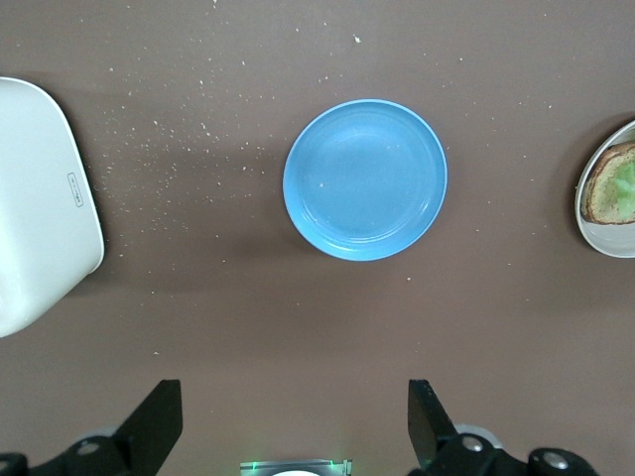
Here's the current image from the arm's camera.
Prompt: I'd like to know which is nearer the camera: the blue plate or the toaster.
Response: That's the toaster.

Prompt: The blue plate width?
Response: Just about 20.1 centimetres.

